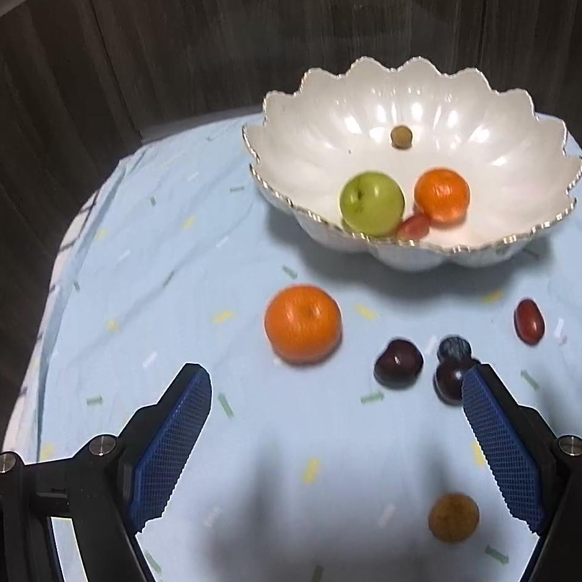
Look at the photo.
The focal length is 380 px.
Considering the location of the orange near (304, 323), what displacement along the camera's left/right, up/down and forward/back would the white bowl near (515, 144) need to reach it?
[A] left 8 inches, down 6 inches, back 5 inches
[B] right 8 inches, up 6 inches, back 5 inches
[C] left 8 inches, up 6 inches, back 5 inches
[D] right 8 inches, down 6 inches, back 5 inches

A

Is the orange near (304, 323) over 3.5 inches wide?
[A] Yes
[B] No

B

